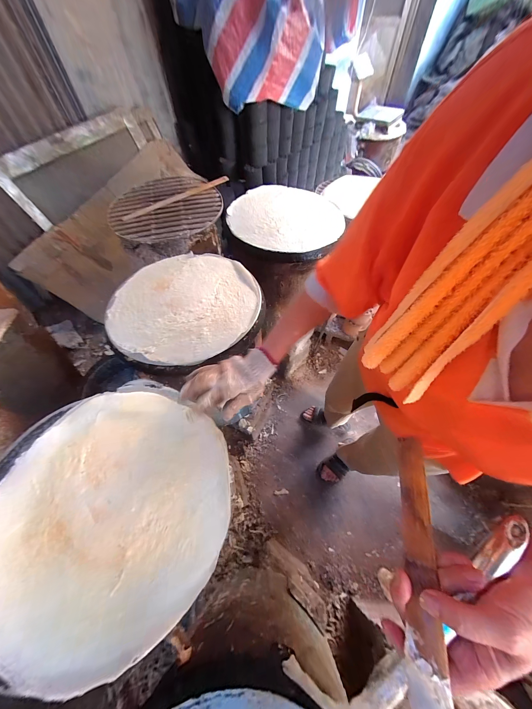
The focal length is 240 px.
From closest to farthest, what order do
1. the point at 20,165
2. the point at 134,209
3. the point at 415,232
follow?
the point at 415,232, the point at 134,209, the point at 20,165

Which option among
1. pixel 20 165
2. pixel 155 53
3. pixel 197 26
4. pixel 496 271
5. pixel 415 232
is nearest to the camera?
pixel 496 271

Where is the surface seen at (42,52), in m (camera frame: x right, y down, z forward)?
(-1.038, -1.405, 1.099)

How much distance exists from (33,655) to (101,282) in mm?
1575

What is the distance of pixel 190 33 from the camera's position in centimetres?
102.2

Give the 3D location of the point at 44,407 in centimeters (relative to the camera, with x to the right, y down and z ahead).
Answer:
(-89.3, 21.5, 95.2)

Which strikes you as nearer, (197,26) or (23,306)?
(197,26)

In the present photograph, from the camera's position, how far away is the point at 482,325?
0.17m

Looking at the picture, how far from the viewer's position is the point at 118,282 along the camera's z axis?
4.815 feet

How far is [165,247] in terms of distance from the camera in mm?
806

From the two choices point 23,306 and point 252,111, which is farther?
point 23,306

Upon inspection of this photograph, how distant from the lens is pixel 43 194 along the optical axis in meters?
1.25

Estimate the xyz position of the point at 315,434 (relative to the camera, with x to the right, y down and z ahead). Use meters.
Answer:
(0.248, 0.399, 1.182)

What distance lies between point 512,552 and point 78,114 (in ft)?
7.43

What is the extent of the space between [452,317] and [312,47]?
1.46 m

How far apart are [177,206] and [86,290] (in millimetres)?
1009

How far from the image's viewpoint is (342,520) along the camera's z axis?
3.365ft

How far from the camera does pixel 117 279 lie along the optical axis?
1.46 meters

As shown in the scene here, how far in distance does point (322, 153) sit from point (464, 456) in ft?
6.17

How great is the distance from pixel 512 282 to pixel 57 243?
67.73 inches

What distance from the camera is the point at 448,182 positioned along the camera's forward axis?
0.18 meters

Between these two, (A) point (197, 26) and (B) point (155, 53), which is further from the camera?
(B) point (155, 53)

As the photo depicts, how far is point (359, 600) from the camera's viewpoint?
0.84m
